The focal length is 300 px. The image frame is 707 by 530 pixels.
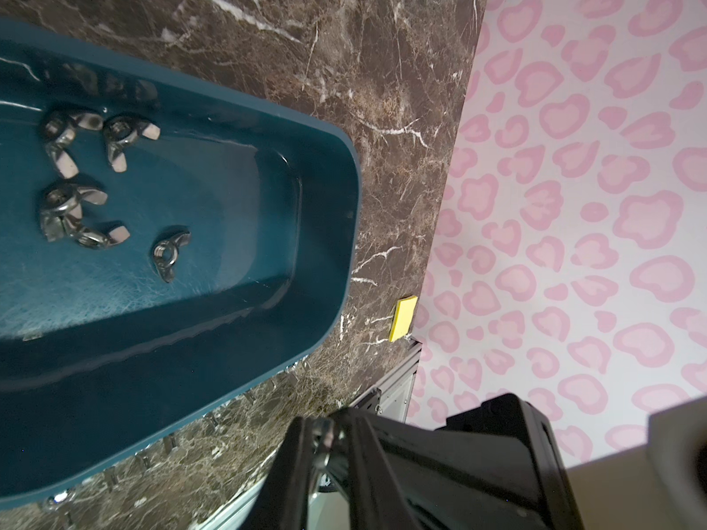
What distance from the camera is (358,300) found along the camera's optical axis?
0.424 meters

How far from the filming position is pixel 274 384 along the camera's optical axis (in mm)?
317

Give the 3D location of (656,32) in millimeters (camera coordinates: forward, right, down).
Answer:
(494, 462, -334)

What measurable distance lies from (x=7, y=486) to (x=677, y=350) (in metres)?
0.795

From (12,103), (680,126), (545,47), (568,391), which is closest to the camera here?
(12,103)

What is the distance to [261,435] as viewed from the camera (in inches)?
12.67

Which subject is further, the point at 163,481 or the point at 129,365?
the point at 163,481

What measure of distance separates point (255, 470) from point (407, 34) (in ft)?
1.664

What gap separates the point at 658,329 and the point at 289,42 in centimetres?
69.5

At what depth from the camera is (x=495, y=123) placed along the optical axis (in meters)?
0.621

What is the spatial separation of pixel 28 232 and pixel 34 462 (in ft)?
0.321

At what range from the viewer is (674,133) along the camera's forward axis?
1.635 feet

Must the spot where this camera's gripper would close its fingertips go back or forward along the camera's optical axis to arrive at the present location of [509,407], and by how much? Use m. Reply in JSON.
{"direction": "forward", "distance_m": 0.056}

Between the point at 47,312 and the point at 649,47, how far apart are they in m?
0.793

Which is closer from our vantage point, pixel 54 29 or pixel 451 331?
pixel 54 29

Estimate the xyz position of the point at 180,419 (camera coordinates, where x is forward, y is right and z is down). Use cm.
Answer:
(15.8, -9.7, 8.0)

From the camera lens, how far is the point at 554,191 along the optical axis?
0.589 metres

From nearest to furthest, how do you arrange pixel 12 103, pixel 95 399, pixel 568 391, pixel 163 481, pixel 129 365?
pixel 12 103, pixel 95 399, pixel 129 365, pixel 163 481, pixel 568 391

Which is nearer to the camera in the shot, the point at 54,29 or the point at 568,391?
the point at 54,29

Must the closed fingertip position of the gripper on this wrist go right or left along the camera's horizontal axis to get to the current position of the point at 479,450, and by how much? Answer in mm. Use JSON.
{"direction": "right", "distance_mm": 58}

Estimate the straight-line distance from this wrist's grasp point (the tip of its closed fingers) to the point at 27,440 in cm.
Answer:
14.7

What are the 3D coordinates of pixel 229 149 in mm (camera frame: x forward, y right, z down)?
(206, -90, -77)

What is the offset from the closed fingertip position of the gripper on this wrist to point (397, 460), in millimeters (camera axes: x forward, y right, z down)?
(16, 24, 17)

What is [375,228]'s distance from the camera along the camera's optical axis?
0.413m

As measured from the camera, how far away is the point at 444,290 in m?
0.722

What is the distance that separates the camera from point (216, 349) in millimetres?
216

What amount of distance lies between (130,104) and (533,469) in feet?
0.807
